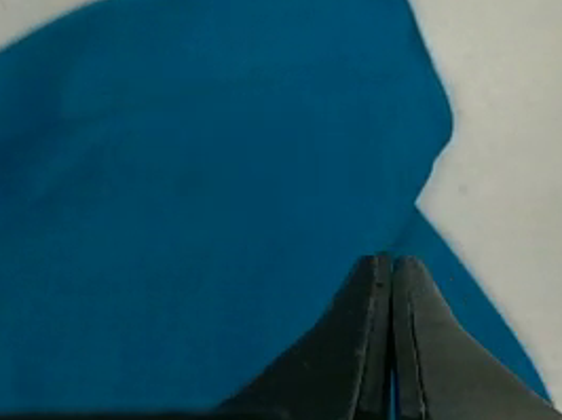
Input: Tell me the distance from the viewpoint to the surface at (478,60).
Output: 28cm
Input: Estimate the distance from the camera to the surface at (303,93).
Output: 27cm
Input: how far is the surface at (140,62) from the surface at (336,30) in real life
Output: 6cm
Input: I want to know how far the surface at (167,216) is from the camera.
Output: 28cm
Input: Tell me the distance from the viewpoint to the surface at (336,30).
Output: 27cm
